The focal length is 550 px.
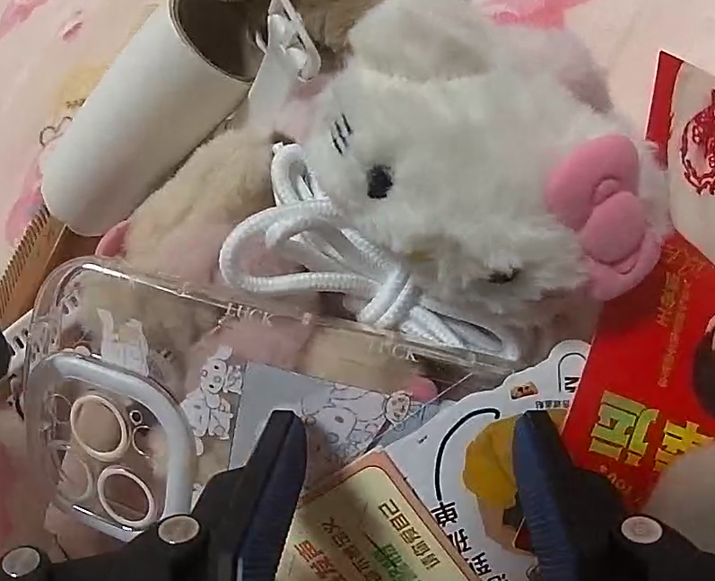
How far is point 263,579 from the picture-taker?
3.15 inches

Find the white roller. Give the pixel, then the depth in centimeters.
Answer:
[137, 114], 15.1 centimeters

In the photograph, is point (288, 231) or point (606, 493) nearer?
point (606, 493)

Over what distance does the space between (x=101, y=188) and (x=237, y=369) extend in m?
0.094

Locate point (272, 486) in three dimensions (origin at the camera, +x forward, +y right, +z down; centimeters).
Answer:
(9.4, -1.6, 3.5)

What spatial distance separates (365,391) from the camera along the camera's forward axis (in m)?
0.117

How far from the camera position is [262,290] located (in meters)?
0.122

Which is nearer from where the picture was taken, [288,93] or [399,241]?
[399,241]

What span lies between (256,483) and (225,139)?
0.295ft

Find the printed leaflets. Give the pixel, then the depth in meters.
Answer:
(415, 572), 0.110 meters

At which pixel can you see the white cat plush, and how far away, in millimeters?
[460, 187], 90 millimeters

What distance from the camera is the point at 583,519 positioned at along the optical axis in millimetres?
77

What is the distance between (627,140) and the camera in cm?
8.6

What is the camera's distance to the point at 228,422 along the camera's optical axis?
0.399 feet

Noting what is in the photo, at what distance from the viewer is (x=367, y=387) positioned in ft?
0.383

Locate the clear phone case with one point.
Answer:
[165, 376]

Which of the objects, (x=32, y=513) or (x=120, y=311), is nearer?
(x=120, y=311)

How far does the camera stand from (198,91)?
143 millimetres

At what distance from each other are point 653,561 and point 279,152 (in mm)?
115

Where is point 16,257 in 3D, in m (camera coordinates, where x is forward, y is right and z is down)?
(0.217, -0.155, -0.014)

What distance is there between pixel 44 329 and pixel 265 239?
0.232 feet
